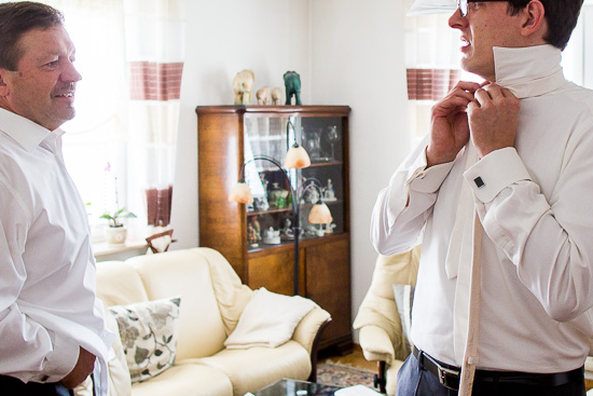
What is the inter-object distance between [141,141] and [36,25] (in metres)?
2.75

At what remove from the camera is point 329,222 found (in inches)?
213

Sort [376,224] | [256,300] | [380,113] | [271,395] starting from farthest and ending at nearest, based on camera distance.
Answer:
[380,113] → [256,300] → [271,395] → [376,224]

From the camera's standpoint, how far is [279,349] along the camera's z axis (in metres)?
4.16

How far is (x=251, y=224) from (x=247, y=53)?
121 cm

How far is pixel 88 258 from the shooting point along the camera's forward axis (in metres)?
1.82

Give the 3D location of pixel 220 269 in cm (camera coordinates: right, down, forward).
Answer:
(-41, 39, 452)

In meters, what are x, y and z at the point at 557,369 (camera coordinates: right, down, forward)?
(0.45, 0.29, 1.33)

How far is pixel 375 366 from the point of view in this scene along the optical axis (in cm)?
521

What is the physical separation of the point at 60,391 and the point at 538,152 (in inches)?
43.6

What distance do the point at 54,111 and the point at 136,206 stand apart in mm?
2979

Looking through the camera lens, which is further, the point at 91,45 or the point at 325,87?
the point at 325,87

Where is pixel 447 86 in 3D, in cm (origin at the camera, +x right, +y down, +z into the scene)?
(97, -71, 495)

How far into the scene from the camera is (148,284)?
414 centimetres

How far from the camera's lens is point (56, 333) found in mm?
1670

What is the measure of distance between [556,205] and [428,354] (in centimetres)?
37

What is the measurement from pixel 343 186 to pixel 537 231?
437 cm

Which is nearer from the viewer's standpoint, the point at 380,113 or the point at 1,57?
the point at 1,57

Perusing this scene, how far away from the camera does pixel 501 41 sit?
1.36 metres

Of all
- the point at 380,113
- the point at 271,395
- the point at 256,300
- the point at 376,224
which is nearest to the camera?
the point at 376,224

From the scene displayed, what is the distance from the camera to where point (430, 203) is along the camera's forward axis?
1476 mm

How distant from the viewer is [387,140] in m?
5.40

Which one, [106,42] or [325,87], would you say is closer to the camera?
[106,42]
